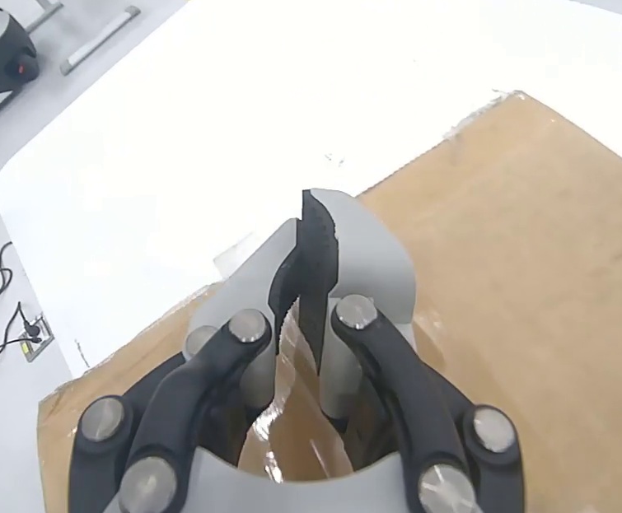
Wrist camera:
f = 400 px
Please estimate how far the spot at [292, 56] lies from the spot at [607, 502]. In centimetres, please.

47.1 centimeters

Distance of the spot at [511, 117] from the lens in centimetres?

15.0 centimeters

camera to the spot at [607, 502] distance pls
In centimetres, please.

10.0 centimeters

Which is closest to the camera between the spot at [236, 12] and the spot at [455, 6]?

the spot at [455, 6]

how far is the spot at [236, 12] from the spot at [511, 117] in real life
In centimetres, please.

50.1 centimeters

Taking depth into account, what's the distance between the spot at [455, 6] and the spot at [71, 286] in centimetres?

50.8 centimeters

